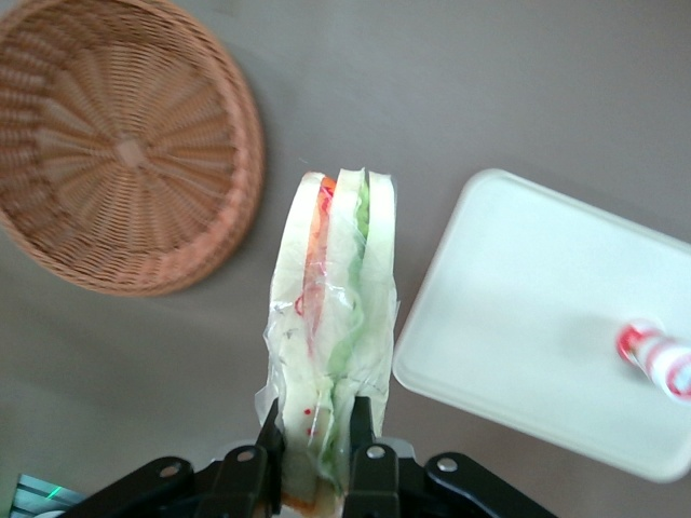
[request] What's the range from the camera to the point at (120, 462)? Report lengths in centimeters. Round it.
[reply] Looks like 55 cm.
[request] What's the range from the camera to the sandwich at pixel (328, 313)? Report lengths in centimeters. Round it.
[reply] Looks like 16 cm.
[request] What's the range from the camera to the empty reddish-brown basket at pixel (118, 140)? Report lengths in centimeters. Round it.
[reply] Looks like 44 cm.
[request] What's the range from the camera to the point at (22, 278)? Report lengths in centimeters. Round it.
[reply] Looks like 50 cm.
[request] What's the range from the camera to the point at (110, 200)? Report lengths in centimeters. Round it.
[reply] Looks like 46 cm.
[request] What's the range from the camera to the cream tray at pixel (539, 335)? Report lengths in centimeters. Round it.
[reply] Looks like 47 cm.
